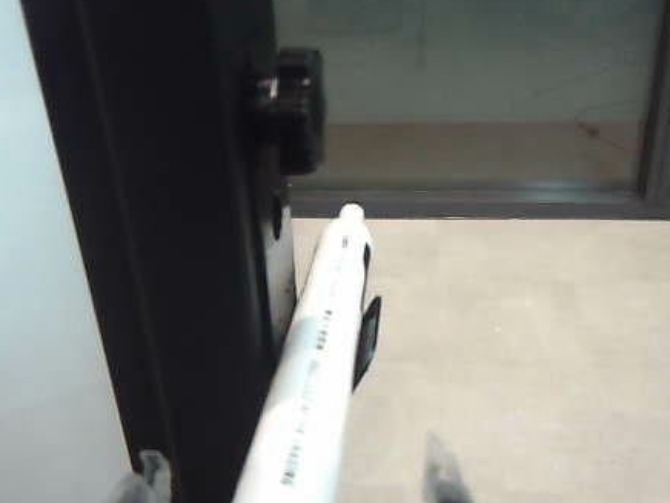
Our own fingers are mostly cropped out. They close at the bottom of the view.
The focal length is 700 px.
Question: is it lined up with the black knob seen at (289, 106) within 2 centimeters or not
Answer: No

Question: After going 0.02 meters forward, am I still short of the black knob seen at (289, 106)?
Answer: Yes

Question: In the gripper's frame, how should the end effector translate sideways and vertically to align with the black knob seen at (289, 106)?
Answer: 0.4 centimeters left / 3.6 centimeters up

